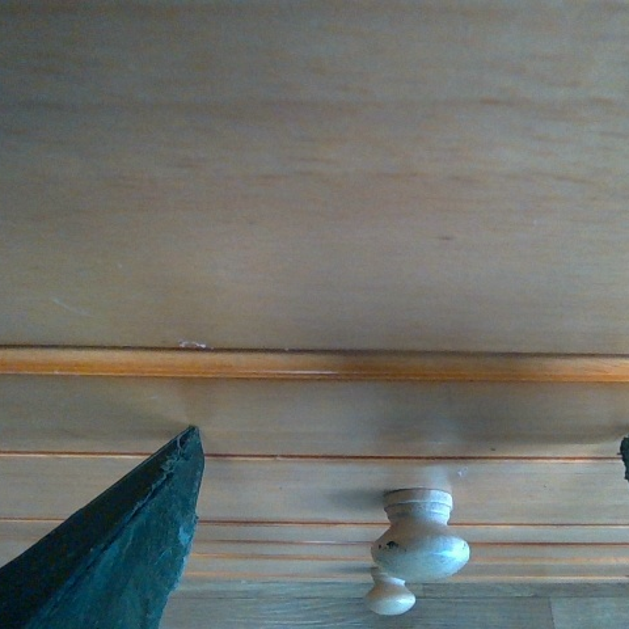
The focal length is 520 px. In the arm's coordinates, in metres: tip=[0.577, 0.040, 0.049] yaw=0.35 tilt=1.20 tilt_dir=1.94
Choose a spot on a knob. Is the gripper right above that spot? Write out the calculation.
Knob: pixel (419, 541)
Going straight down, the gripper lands at: (404, 438)
Error right in the image: about 0.005 m
Error up in the image: about -0.007 m
Image right, in the arm's axes = (cos(yaw), sin(yaw)) = (cos(0.35), sin(0.35)) = (0.939, 0.343)
Image up, in the arm's axes = (-sin(yaw), cos(yaw)) = (-0.343, 0.939)
Move = error right * image right + error up * image up = 0.005 * (0.939, 0.343) + (-0.007) * (-0.343, 0.939) = (0.007, -0.005) m
Goal = tip + move = (0.577, 0.040) + (0.007, -0.005) = (0.584, 0.035) m
Distance to move = sqrt(0.007^2 + (-0.005)^2) = 0.009 m
Lined up (within 0.02 m)? 0.009 < 0.02, so yes
